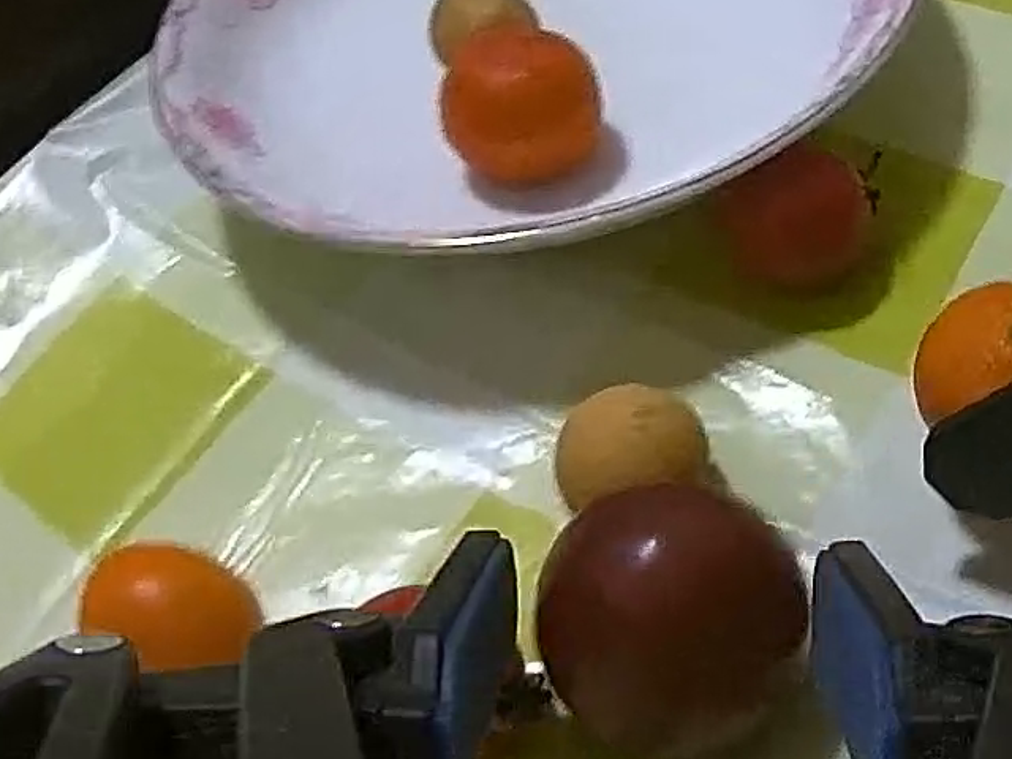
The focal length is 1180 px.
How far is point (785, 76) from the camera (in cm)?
26.1
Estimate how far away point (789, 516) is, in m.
0.200
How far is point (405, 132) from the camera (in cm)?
26.7
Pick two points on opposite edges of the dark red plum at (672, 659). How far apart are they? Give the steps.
Real span ≈ 3.9 cm
Opposite edges: (672, 483), (672, 758)
Span in pixels = 758 − 483 = 275 px
